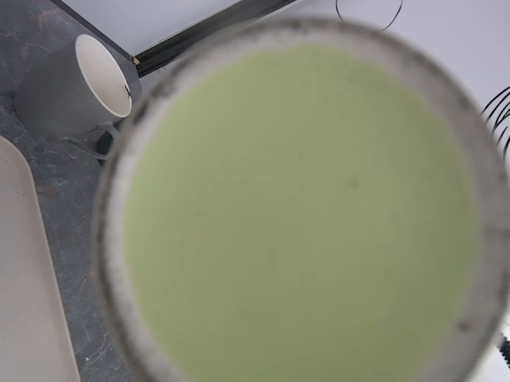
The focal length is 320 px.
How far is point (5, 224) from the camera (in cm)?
29.5
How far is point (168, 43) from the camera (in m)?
0.666
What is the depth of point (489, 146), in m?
0.044
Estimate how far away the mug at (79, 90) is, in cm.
34.3
